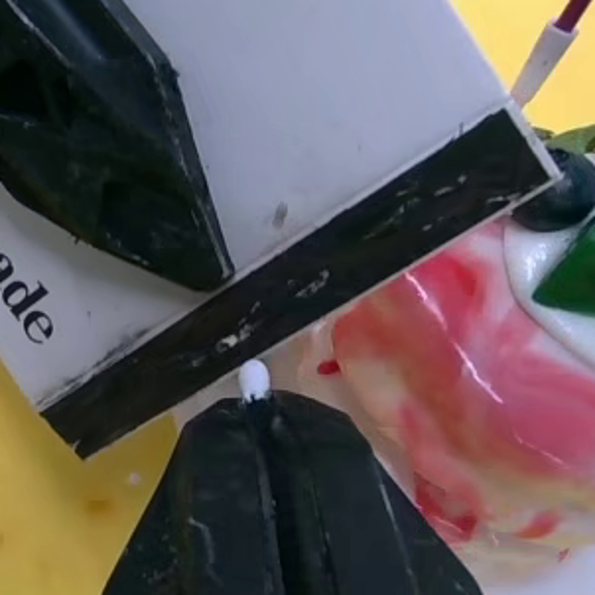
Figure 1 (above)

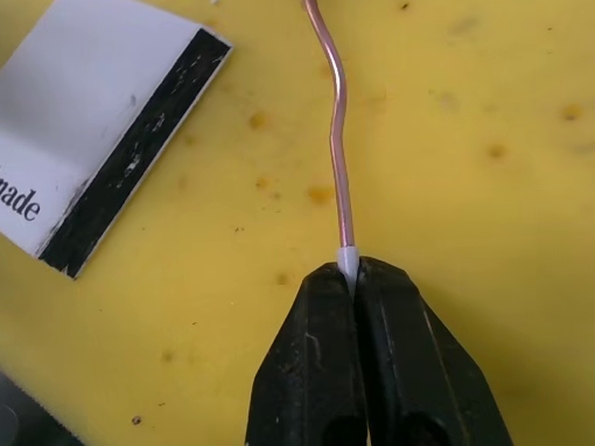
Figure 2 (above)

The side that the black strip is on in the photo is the left.
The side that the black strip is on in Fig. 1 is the right.
